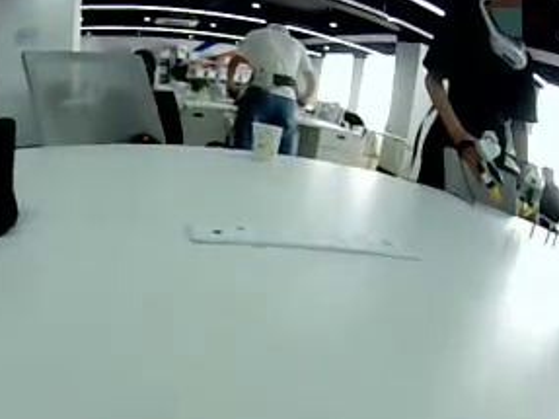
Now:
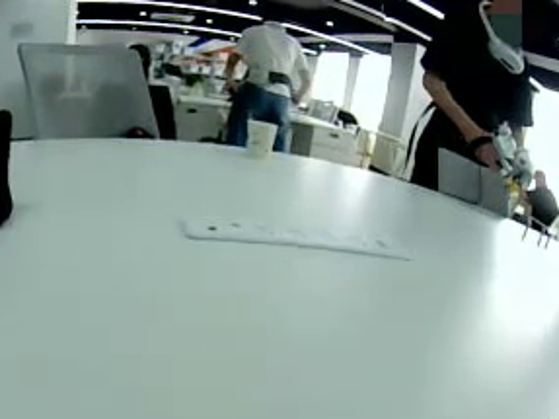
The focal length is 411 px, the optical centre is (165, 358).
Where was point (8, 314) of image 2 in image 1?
[13, 320]
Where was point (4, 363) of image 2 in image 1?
[9, 368]
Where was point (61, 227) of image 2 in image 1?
[66, 232]
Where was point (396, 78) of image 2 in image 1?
[400, 78]
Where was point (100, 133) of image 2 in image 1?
[105, 139]
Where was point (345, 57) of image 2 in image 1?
[349, 58]
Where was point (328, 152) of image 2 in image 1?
[335, 154]
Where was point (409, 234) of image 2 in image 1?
[416, 234]
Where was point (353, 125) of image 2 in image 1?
[359, 126]
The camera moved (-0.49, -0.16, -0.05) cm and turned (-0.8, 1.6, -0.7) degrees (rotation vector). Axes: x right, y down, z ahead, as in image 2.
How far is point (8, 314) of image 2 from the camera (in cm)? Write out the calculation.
Same point in image 1: (13, 320)
Lens distortion: too large to triangulate
Depth by eye: about 27.6 cm
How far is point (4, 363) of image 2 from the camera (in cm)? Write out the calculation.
Same point in image 1: (9, 368)
Lens distortion: too large to triangulate
Depth by eye: about 23.7 cm
